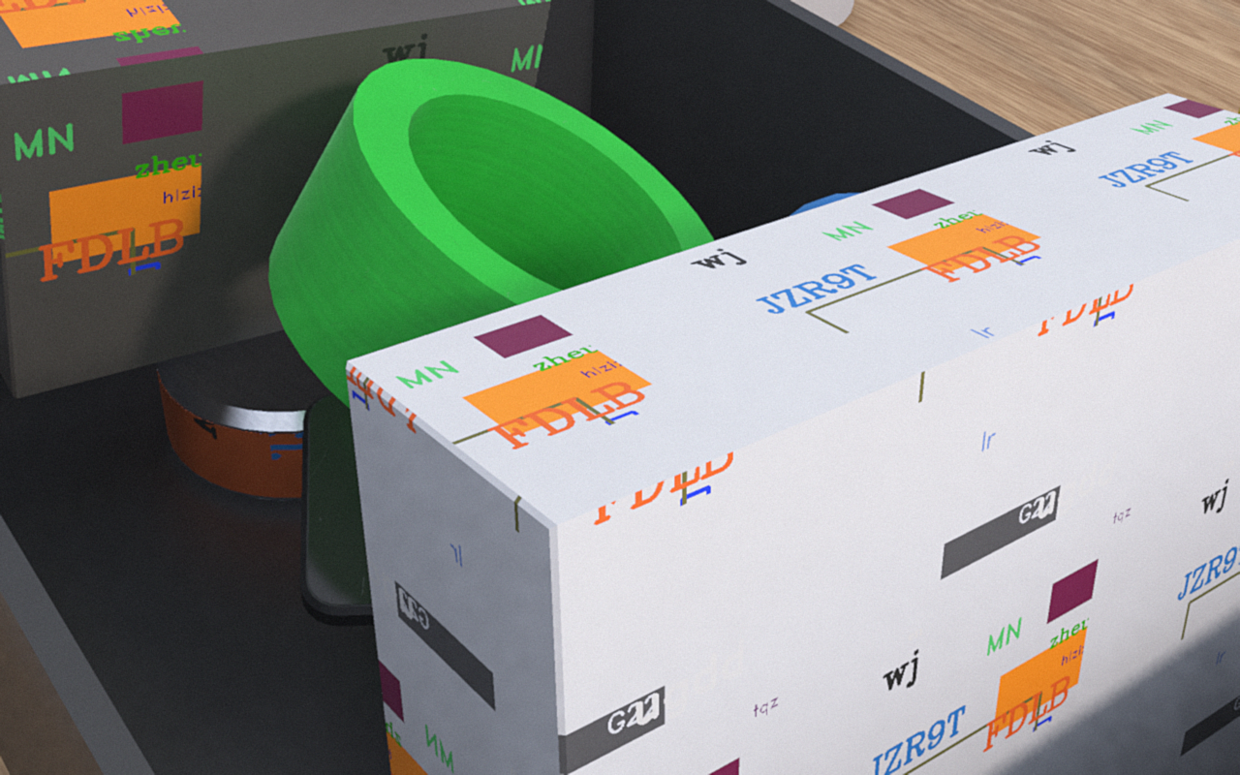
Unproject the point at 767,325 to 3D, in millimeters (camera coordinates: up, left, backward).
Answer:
(10, -25, -260)

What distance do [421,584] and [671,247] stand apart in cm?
16.6

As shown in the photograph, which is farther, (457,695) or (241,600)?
(241,600)

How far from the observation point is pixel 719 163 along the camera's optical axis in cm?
56.2

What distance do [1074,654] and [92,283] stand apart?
0.860 ft

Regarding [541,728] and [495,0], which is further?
[495,0]

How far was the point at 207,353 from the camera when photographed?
0.48 m

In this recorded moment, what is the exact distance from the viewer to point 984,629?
28.7 centimetres

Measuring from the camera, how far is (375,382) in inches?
9.62

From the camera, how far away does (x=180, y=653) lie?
1.416ft

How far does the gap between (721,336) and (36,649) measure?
0.437 feet

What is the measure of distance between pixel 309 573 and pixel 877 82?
23.2 cm

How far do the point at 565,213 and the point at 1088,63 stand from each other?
1.418 ft

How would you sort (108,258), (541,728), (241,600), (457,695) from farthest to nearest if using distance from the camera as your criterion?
(241,600), (108,258), (457,695), (541,728)

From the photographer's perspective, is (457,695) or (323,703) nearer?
(457,695)

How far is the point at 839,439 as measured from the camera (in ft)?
0.78

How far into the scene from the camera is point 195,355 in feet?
1.58

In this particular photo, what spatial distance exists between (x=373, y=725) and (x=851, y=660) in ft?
0.62

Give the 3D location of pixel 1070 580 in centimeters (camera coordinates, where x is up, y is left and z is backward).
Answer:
(-3.7, -8.6, -29.9)

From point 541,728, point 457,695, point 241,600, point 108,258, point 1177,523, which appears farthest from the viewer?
point 241,600

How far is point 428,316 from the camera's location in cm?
33.9

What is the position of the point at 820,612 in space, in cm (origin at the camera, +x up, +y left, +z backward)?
(-3.7, -3.2, -25.3)

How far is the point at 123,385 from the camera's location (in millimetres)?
524
